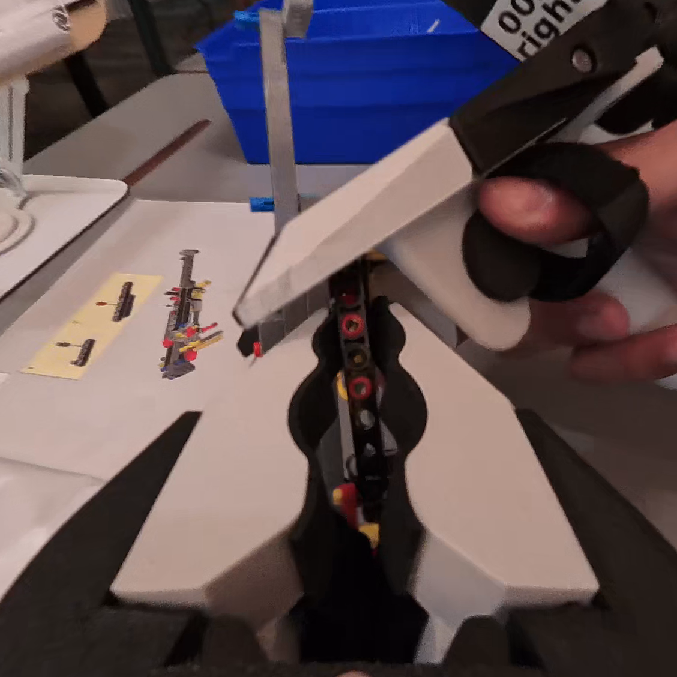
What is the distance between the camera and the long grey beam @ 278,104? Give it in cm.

About 14.4 cm from the camera.

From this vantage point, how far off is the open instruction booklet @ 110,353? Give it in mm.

Its depth is about 310 mm.

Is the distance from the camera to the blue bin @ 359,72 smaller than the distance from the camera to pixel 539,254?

No

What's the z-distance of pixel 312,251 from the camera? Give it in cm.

Pixel 312,251 sits about 11.0 cm away.

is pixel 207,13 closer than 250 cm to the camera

No

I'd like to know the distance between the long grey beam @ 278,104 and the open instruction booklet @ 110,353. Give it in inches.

About 8.7 in apart.

